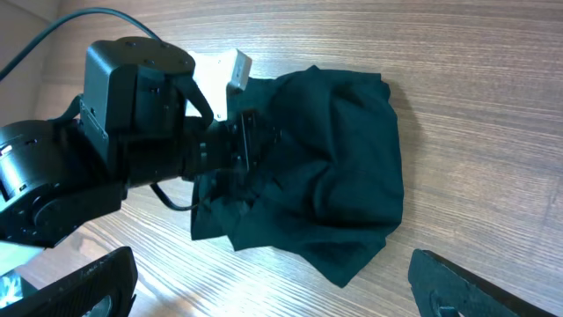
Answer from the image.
Which of point x=177, y=158 and point x=25, y=34 is at the front, depth-wise? Point x=177, y=158
Which of point x=314, y=293 and point x=245, y=41 is at the front, depth-wise? Point x=314, y=293
Which of point x=288, y=66 and point x=475, y=267 is at the front, depth-wise? Point x=475, y=267
Estimate the camera's range to point x=40, y=247. No need to be exact. 0.20 metres
Find the real distance, not the image one, between point x=177, y=158 and point x=288, y=66. No need to be exact. 0.28 metres
